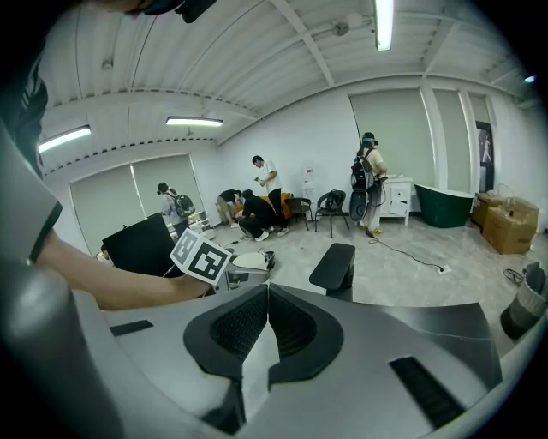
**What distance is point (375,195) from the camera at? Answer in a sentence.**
I'd estimate 1.45 metres.

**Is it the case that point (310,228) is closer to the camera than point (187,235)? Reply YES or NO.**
NO

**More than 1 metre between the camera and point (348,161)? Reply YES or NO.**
YES

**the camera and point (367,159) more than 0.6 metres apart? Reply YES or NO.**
YES

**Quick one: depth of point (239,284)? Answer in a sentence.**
The camera is 0.26 metres from point (239,284).

